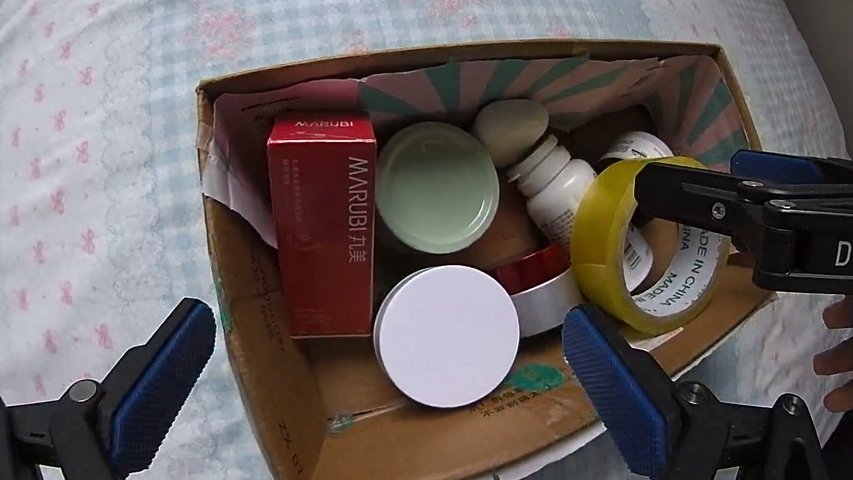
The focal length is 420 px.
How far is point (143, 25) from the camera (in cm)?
24.9
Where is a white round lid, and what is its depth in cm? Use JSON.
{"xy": [448, 344], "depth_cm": 17.9}
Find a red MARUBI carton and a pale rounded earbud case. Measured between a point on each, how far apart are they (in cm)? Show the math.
Red MARUBI carton: at (324, 233), depth: about 16.9 cm
Pale rounded earbud case: at (510, 125), depth: about 22.0 cm
Offset in the image plane: about 10.7 cm
Depth offset = 22.0 - 16.9 = 5.1 cm
Total distance = sqrt(offset in the image plane^2 + depth offset^2) = sqrt(10.7^2 + 5.1^2) = 11.9 cm
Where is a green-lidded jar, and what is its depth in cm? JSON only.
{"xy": [436, 196], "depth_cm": 21.0}
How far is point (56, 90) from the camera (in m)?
0.23
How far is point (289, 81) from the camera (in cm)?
15.9
